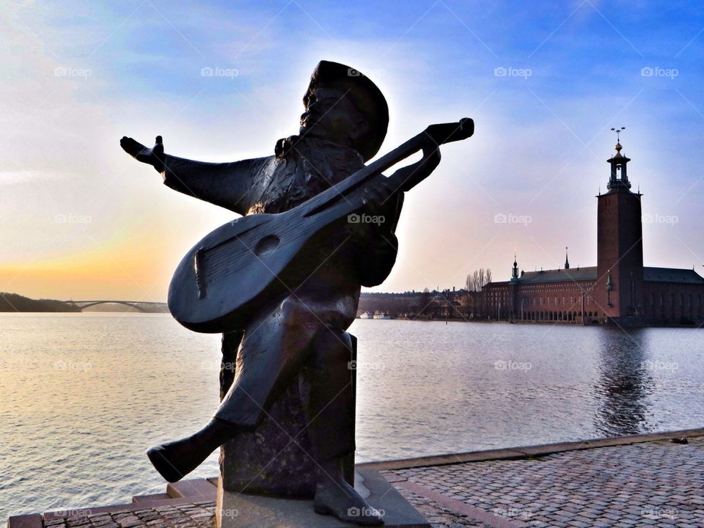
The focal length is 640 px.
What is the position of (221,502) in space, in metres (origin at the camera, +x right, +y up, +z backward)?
(-0.65, -1.18, -3.18)

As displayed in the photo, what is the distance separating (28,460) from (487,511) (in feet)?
21.0

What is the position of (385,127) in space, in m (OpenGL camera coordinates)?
(0.20, 0.81, -3.84)

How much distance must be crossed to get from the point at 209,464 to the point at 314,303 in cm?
571

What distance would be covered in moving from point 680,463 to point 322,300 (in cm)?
576

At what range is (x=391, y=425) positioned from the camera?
414 inches

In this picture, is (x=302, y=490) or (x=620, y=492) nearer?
(x=302, y=490)

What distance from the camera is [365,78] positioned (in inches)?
145

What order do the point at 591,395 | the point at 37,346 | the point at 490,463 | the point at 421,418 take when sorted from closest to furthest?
the point at 490,463 < the point at 421,418 < the point at 591,395 < the point at 37,346

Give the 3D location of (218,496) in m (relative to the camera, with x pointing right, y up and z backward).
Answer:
(-0.71, -1.24, -3.42)

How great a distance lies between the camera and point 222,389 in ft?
11.5

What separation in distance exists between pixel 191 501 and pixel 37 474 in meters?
4.15

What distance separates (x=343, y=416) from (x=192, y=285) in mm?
959

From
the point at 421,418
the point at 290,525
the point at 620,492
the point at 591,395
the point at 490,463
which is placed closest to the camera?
the point at 290,525

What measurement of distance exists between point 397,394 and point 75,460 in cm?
772

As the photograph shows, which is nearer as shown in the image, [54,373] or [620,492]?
[620,492]

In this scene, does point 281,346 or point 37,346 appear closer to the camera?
point 281,346

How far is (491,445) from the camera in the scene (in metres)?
9.12

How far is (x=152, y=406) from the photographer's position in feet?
41.3

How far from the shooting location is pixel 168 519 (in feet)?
13.9

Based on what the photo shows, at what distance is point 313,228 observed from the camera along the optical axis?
120 inches

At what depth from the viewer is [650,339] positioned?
174ft

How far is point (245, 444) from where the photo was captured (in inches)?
128
